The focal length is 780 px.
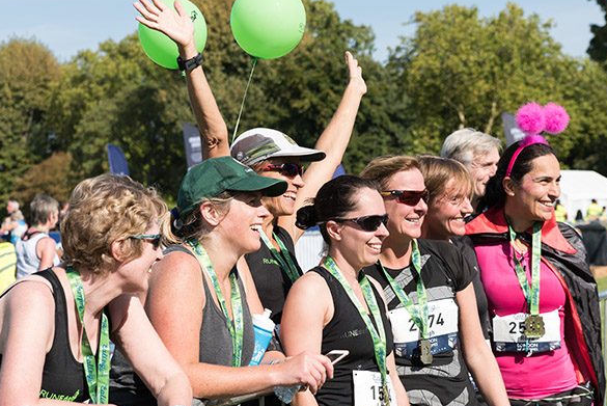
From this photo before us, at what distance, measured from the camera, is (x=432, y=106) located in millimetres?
44823

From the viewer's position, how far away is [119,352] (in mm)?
2765

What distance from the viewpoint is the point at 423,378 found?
126 inches

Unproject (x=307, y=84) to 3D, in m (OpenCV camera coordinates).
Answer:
(0.21, -5.98, 39.43)

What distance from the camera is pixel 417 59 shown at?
44622 mm

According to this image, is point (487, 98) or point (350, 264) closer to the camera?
point (350, 264)

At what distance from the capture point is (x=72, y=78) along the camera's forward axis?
5747cm

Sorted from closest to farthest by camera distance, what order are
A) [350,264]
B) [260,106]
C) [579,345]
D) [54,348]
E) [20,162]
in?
[54,348], [350,264], [579,345], [260,106], [20,162]

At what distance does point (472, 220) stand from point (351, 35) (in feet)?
129

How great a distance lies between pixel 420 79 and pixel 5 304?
43729 millimetres

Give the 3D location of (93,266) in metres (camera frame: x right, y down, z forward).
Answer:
(-0.66, 0.20, 2.45)

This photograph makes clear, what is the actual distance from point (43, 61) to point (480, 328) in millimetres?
63320

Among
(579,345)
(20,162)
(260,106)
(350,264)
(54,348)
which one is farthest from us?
(20,162)

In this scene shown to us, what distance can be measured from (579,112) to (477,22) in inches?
317

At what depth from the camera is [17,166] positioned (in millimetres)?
58622

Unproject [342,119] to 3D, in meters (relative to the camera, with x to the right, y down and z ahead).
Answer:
(0.21, -0.45, 4.18)

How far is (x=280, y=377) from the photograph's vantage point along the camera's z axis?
8.24ft

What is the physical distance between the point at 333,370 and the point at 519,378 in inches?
57.4

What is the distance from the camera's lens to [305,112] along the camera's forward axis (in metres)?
39.7

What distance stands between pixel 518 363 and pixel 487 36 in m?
42.9

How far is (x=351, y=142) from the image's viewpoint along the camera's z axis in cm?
4016

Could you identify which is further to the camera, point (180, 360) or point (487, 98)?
point (487, 98)

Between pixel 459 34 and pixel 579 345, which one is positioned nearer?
pixel 579 345
